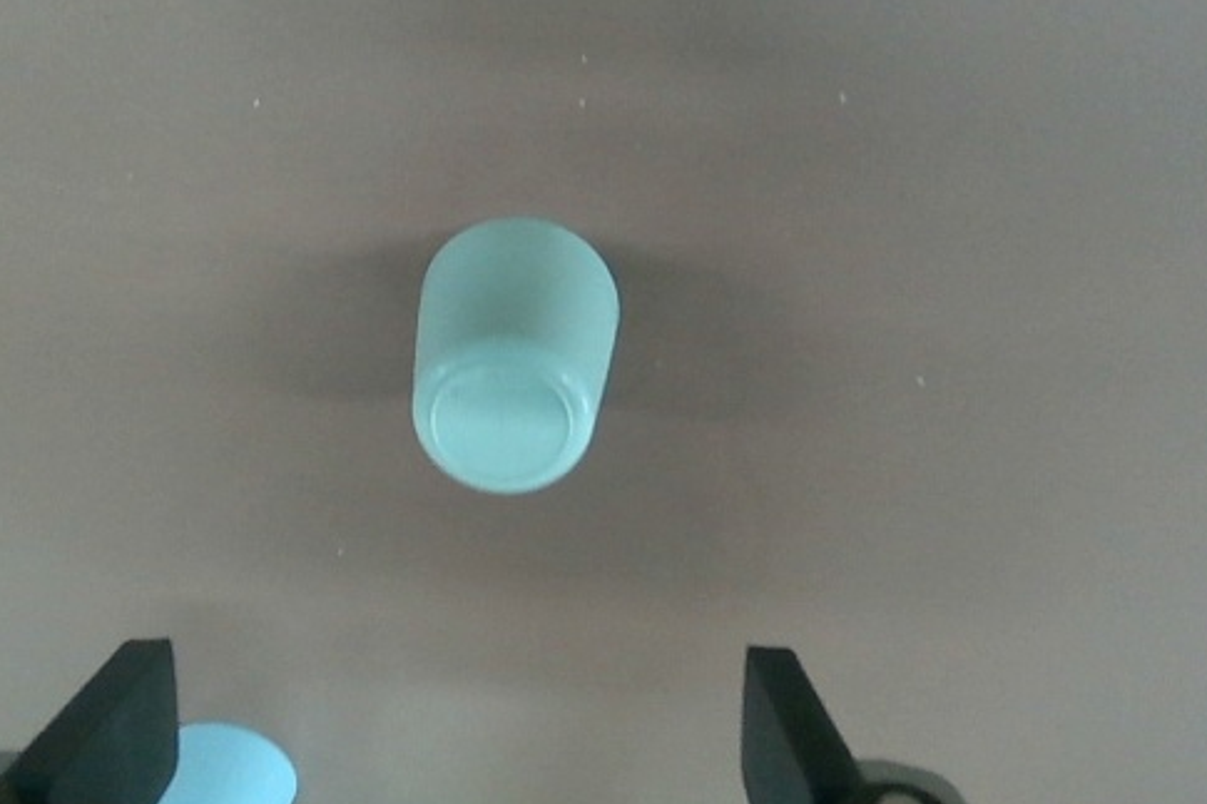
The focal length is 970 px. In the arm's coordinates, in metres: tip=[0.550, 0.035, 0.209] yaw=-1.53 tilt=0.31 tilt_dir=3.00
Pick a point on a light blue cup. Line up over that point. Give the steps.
Light blue cup: at (518, 312)
Going straight down, the gripper lands at: (521, 314)
Gap right in the image ~ -0.001 m
Gap up in the image ~ -0.002 m
Image right, in the arm's axes = (cos(yaw), sin(yaw)) = (cos(-1.53), sin(-1.53)) = (0.041, -0.999)
Image up, in the arm's axes = (-sin(yaw), cos(yaw)) = (0.999, 0.041)
Move = gap right * image right + gap up * image up = -0.001 * (0.041, -0.999) + (-0.002) * (0.999, 0.041) = (-0.002, 0.001) m
New position = tip + move = (0.550, 0.035) + (-0.002, 0.001) = (0.548, 0.036) m
Length of the move = sqrt((-0.002)**2 + 0.001**2) = 0.002 m
Already lined up (within 0.02 m)? 0.002 < 0.02, so yes
